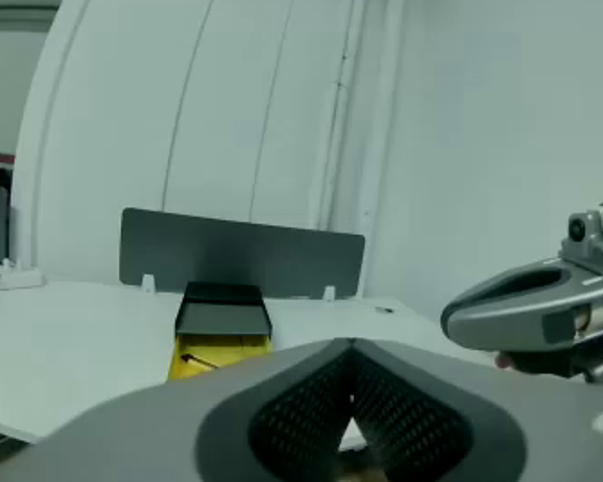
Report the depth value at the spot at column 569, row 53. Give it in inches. about 17.1 inches
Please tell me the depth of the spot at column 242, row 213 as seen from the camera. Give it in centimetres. about 98.3 centimetres
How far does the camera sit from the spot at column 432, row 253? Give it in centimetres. about 95.7 centimetres
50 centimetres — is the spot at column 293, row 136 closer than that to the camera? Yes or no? no
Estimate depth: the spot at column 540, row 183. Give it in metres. about 0.570 metres
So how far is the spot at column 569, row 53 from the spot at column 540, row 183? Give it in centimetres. about 41.6 centimetres
